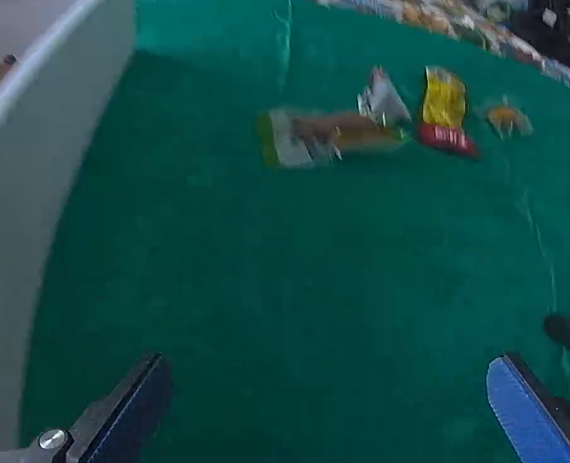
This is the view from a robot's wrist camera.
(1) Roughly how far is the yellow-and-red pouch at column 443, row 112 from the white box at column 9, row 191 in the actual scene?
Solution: 0.378 m
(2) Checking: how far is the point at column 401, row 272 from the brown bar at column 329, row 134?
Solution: 0.120 m
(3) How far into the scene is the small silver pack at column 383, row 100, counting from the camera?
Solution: 0.325 m
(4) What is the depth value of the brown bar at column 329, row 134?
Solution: 0.294 m
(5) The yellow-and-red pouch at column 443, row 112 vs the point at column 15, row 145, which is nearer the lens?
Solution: the point at column 15, row 145
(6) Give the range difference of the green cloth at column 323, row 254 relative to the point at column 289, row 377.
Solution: 0.051 m
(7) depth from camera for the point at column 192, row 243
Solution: 0.236 m
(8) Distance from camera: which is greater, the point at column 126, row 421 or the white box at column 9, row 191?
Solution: the white box at column 9, row 191
